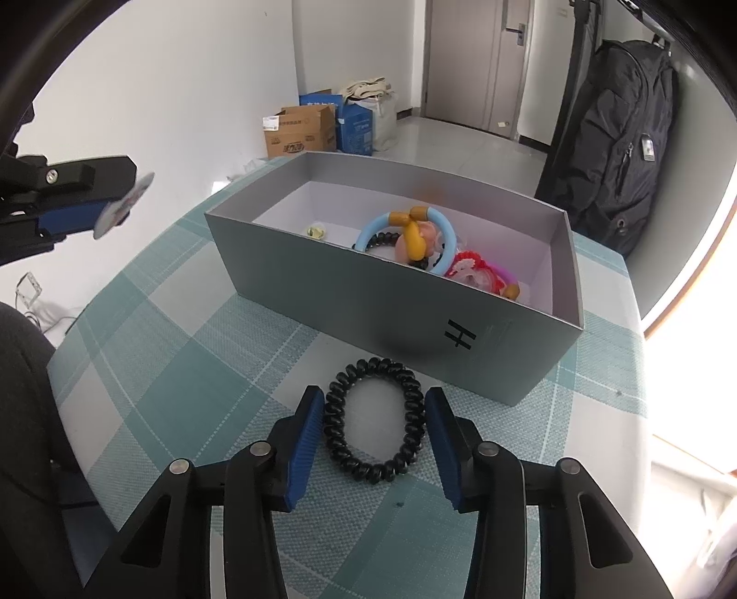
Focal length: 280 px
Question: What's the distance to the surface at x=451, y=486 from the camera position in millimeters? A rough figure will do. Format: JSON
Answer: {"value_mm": 70}

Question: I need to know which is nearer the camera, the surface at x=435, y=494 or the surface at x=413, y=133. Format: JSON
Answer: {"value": "surface at x=435, y=494"}

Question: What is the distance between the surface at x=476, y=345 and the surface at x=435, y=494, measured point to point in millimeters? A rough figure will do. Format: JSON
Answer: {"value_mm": 65}

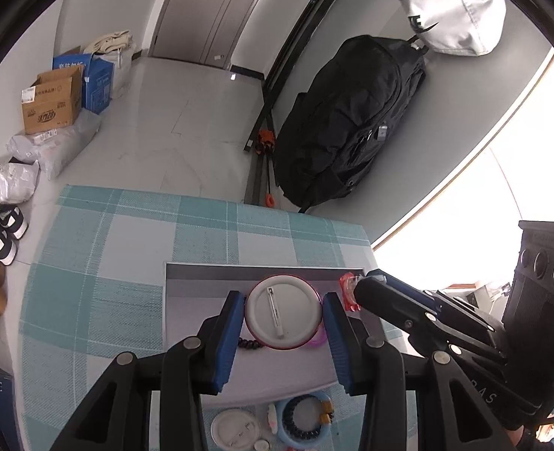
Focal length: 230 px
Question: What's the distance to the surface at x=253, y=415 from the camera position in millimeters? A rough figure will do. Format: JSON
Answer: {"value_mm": 145}

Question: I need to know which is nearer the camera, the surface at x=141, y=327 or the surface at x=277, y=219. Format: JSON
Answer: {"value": "surface at x=141, y=327"}

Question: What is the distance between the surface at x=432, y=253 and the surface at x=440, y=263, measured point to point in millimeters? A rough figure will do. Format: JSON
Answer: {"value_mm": 139}

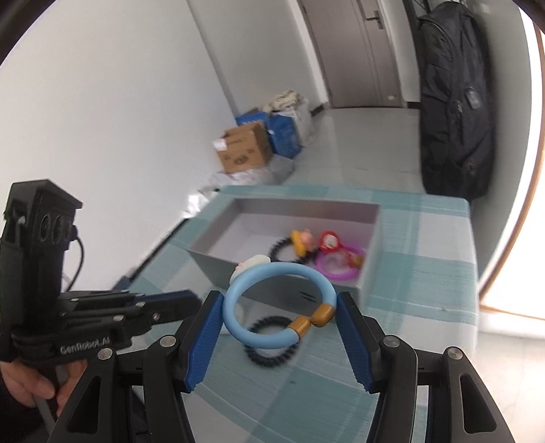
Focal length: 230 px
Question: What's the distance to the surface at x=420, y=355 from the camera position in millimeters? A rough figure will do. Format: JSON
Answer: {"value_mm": 61}

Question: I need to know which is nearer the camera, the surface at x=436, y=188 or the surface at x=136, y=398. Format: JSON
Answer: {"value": "surface at x=136, y=398"}

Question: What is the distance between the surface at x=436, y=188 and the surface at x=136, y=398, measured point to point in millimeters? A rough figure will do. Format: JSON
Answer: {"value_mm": 621}

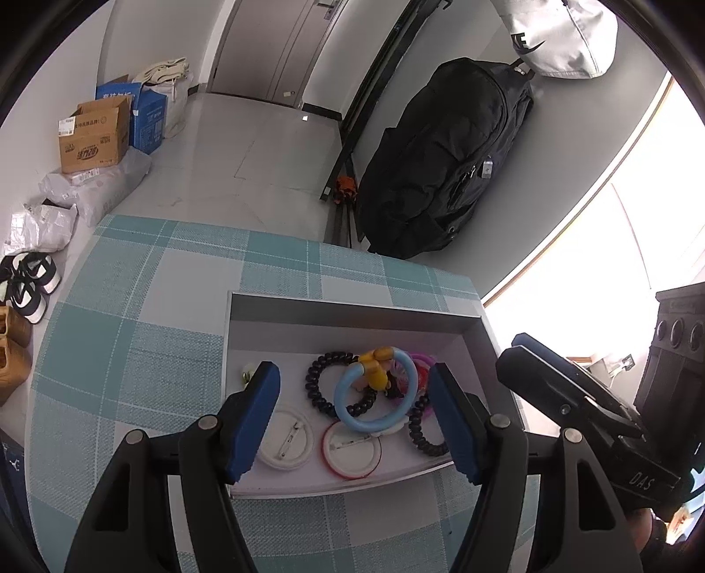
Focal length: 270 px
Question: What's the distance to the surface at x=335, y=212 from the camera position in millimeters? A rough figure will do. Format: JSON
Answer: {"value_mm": 1071}

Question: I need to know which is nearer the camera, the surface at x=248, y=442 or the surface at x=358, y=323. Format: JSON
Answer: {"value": "surface at x=248, y=442"}

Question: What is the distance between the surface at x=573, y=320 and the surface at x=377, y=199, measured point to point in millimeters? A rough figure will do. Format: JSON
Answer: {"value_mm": 432}

